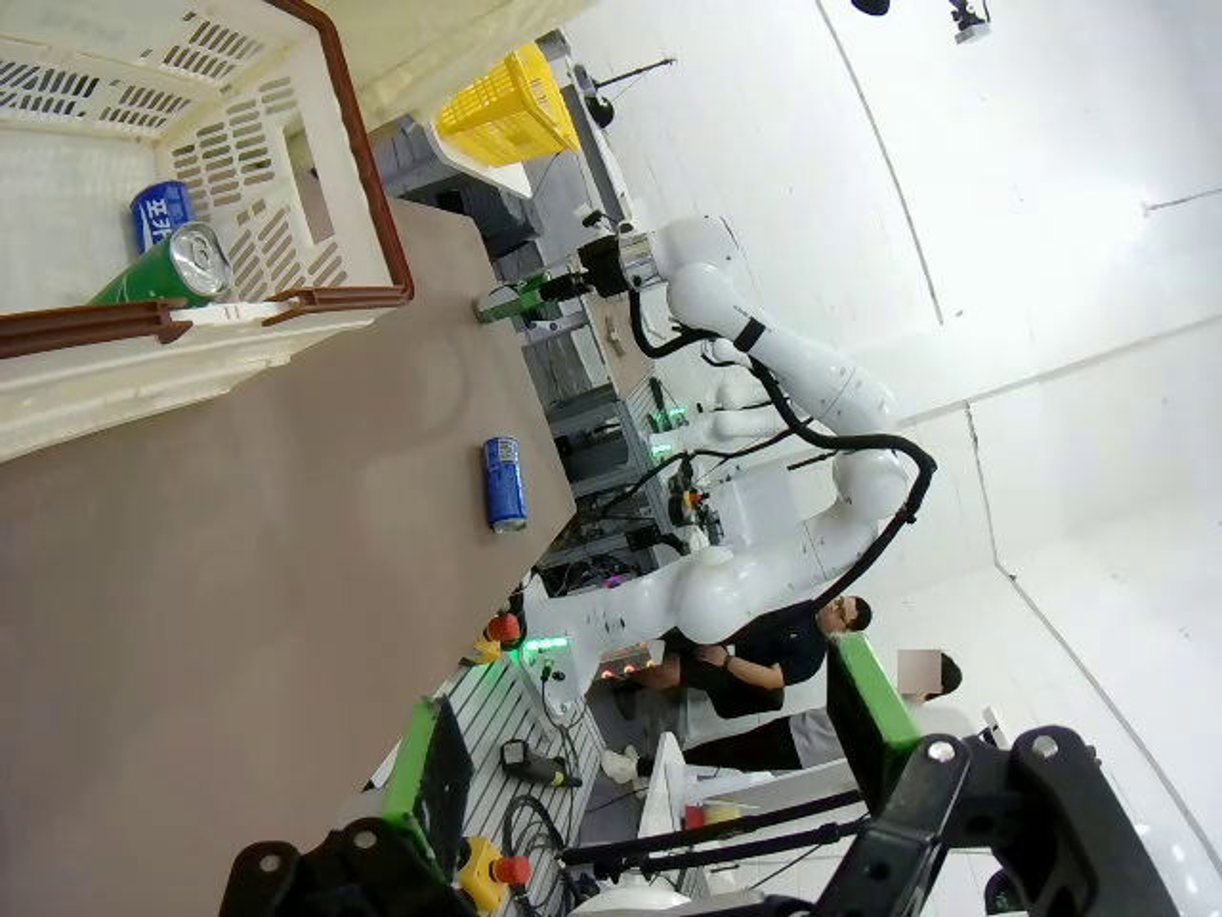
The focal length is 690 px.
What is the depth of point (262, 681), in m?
0.481
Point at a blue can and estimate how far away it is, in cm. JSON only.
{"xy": [163, 209], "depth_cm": 42.9}
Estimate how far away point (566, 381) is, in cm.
423.5
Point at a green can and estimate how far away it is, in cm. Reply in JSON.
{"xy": [163, 270], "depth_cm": 32.9}
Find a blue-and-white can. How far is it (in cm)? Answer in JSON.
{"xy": [503, 480], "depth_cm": 96.7}
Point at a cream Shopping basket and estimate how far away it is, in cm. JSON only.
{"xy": [361, 193], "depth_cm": 44.9}
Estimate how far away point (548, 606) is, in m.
1.200
